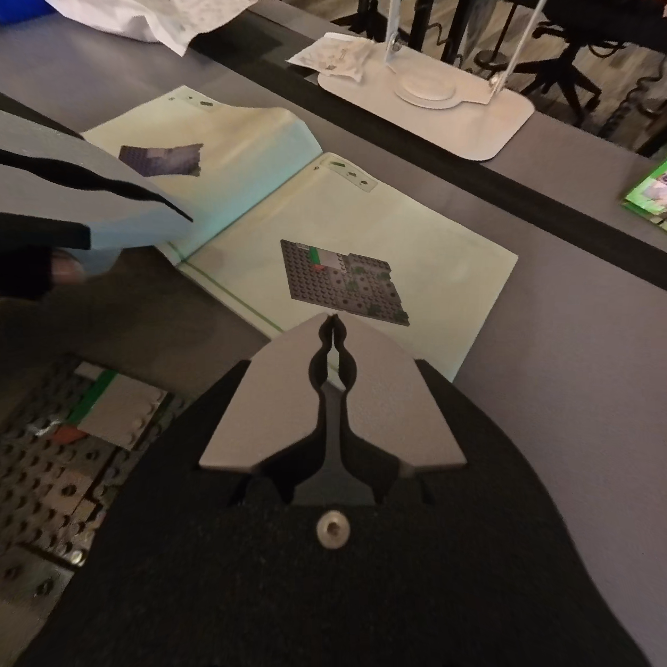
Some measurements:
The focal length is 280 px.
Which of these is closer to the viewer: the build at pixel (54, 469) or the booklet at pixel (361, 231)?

The build

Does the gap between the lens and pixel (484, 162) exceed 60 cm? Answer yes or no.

No

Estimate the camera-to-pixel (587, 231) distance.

24.9 cm

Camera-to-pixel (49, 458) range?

14.2 cm

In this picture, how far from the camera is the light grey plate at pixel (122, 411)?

15.2 cm

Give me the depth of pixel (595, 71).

205.0 cm

